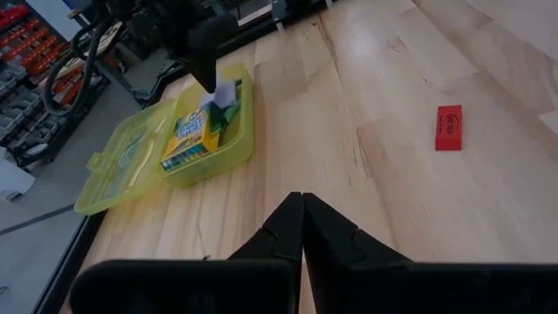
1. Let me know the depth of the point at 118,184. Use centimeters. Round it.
44 cm
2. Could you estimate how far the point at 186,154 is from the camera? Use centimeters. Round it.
36 cm
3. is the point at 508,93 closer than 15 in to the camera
Yes
